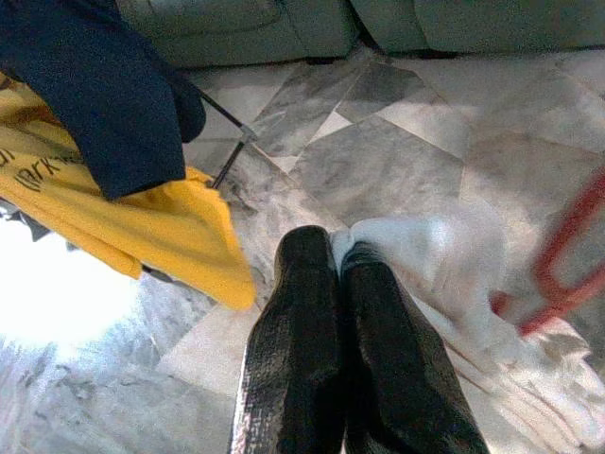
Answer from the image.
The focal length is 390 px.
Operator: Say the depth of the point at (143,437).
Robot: The depth of the point at (143,437) is 0.920 metres.
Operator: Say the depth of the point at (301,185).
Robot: The depth of the point at (301,185) is 1.094 metres.
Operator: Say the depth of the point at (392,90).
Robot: The depth of the point at (392,90) is 1.117 metres.
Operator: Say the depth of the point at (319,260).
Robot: The depth of the point at (319,260) is 0.080 metres.
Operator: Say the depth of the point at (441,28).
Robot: The depth of the point at (441,28) is 0.956 metres.
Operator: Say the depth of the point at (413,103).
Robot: The depth of the point at (413,103) is 1.054 metres.
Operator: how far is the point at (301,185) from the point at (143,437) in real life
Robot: The actual distance between the point at (143,437) and the point at (301,185) is close to 0.759 metres.
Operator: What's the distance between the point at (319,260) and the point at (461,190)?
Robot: Going straight from the point at (319,260) to the point at (461,190) covers 0.868 metres.
